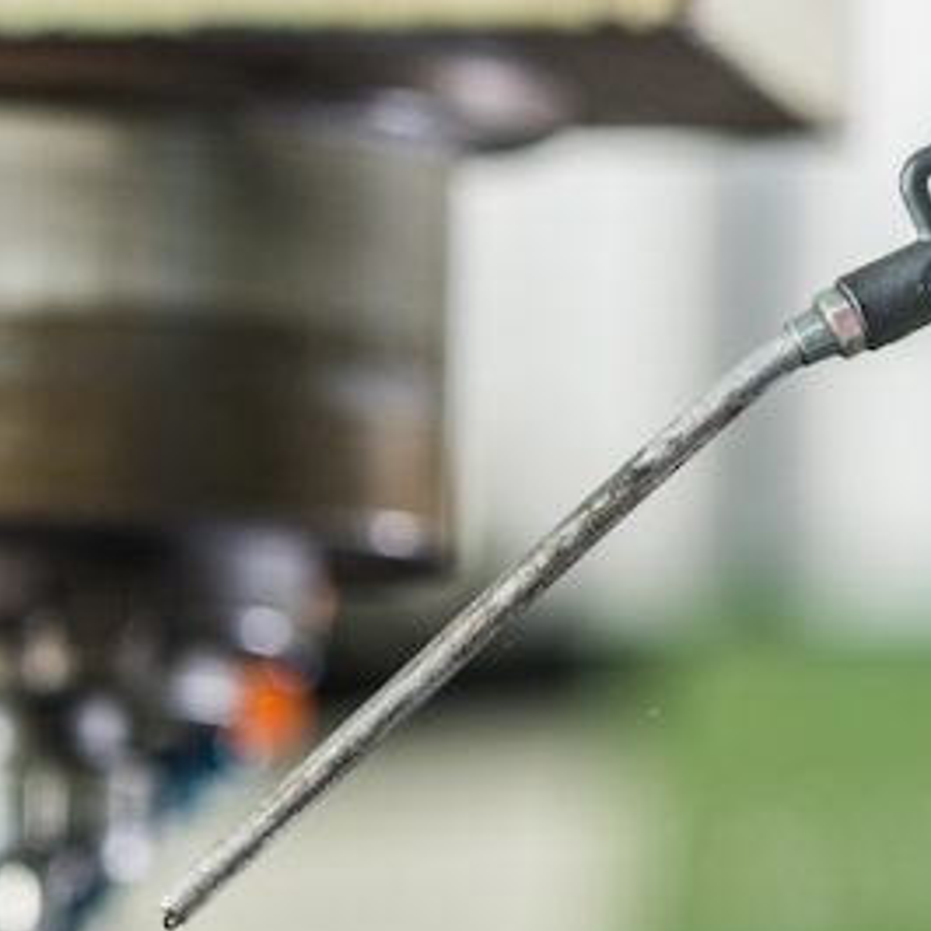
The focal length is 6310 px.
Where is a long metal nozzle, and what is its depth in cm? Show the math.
Position in the image: (484, 617)
Edge pixels: (162, 918), (792, 337)
Size in pixels = sqrt((792 - 162)^2 + (918 - 337)^2) = 857 px
Actual size: about 19.9 cm
Distance = focal length * actual size / size in pixels = 6310 * 19.9 / 857 = 146.5 cm
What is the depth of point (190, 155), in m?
1.833
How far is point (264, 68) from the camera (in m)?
1.829
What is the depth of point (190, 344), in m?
1.824
